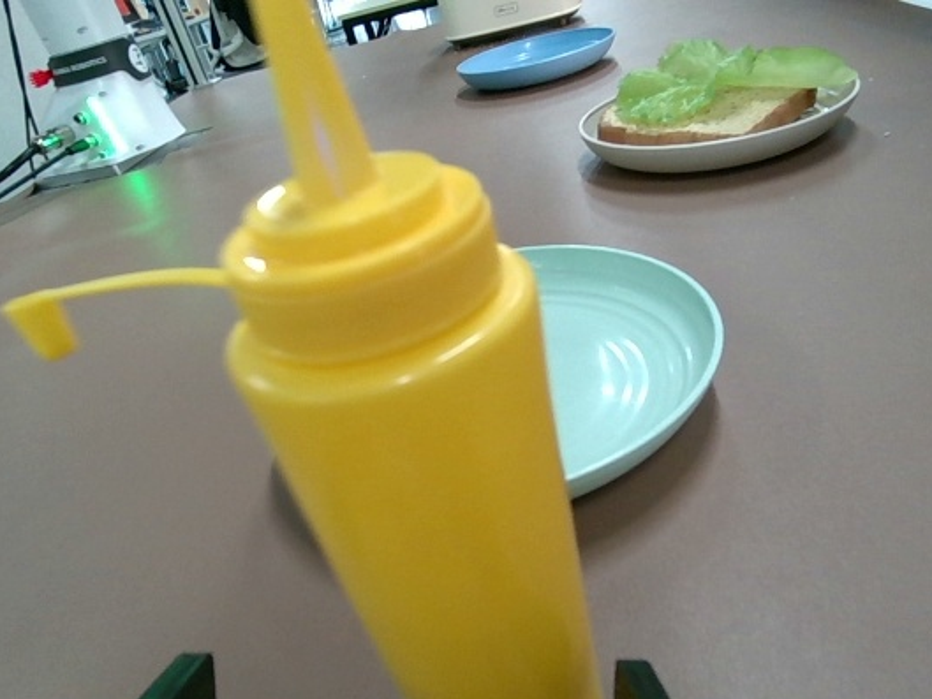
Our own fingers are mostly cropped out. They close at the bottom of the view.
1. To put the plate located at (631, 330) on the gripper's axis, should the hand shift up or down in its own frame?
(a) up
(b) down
a
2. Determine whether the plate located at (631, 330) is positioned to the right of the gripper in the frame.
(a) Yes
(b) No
a
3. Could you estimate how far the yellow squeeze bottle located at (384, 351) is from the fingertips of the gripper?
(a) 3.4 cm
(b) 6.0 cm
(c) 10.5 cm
c
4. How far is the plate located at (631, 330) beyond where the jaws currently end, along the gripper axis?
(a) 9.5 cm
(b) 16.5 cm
b
